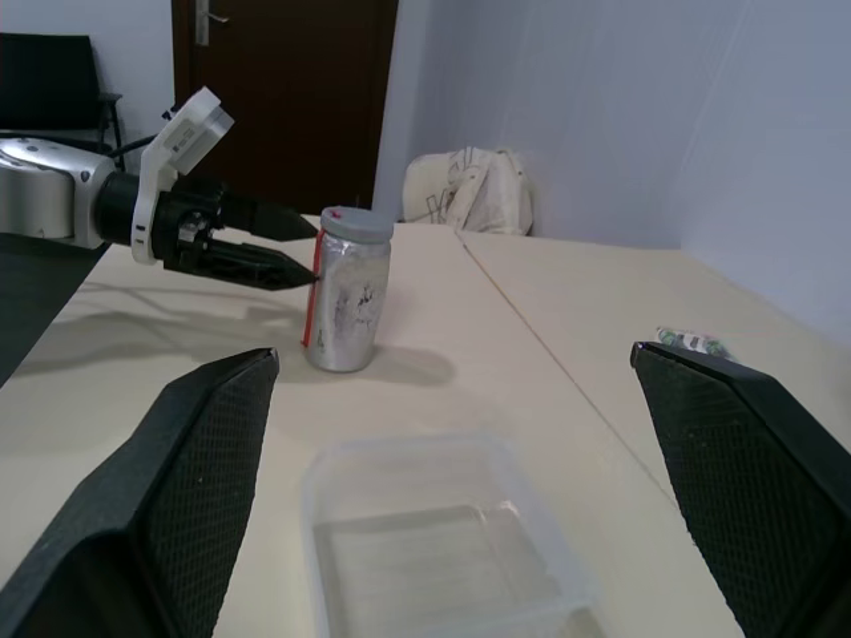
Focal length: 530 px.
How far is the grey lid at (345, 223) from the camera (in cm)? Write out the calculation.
True span ≈ 4.8 cm
Edge pixels: (320, 220), (393, 229)
Apparent span = sqrt((393 - 320)^2 + (229 - 220)^2) = 74 px
Distance from the camera = focal length * true span / apparent span = 530 * 4.8 / 74 = 34.4 cm
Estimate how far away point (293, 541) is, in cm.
25.6
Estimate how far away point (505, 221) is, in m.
1.178
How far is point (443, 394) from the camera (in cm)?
38.9
